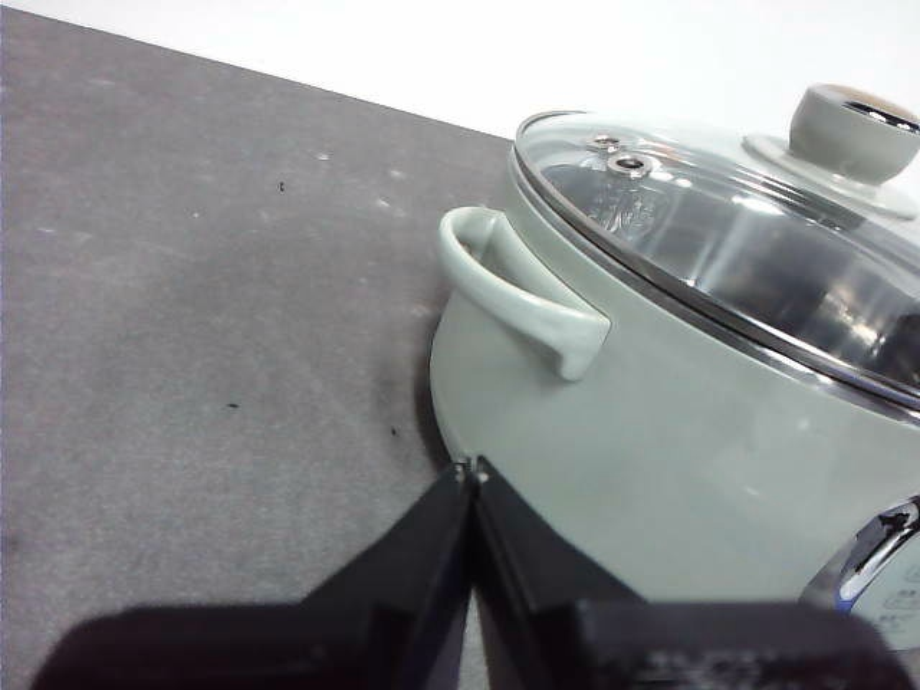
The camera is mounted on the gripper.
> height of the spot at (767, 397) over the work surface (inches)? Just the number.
4.9
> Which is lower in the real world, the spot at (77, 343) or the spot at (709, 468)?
spot at (77, 343)
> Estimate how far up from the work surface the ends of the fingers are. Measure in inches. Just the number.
4.7
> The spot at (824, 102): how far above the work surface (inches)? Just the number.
7.5
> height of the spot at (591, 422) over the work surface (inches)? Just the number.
3.4
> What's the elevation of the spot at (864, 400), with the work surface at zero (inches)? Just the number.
5.3
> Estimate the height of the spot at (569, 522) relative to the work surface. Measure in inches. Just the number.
1.8
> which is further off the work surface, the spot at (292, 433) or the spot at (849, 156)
spot at (849, 156)
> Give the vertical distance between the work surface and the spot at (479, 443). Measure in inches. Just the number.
1.5
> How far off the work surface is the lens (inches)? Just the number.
8.3
